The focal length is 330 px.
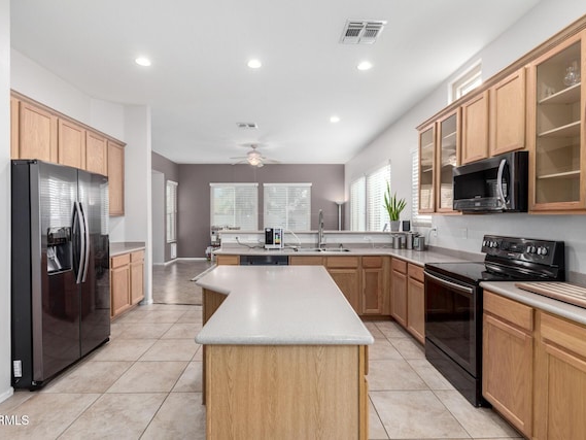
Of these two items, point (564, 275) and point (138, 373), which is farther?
point (138, 373)

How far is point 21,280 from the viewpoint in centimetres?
236

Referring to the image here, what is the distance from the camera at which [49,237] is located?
2465 millimetres

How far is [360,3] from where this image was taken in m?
2.47

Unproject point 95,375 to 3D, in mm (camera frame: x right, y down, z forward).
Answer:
(-1656, 1300, 2697)

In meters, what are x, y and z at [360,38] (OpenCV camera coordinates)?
(0.60, -1.61, 2.91)

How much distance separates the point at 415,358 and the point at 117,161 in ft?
14.9

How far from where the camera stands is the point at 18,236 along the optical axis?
2363 millimetres

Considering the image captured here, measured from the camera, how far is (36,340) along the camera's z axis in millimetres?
2380

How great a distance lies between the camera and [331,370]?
125cm

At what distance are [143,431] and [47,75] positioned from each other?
377cm

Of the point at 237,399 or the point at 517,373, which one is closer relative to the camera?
the point at 237,399

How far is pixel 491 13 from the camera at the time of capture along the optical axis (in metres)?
2.59

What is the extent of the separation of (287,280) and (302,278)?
5.0 inches

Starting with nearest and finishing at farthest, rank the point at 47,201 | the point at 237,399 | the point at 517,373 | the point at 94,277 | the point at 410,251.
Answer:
the point at 237,399, the point at 517,373, the point at 47,201, the point at 94,277, the point at 410,251

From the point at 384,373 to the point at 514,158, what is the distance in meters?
1.94

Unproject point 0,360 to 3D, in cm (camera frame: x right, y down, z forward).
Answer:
(-209, 100, 229)

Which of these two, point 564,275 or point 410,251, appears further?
point 410,251

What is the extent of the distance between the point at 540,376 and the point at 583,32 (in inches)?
73.5

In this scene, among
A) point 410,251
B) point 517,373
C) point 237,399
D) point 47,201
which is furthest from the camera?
point 410,251

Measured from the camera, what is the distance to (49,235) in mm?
2461

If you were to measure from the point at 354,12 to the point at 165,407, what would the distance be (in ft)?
10.7

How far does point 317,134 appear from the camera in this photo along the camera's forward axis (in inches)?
253
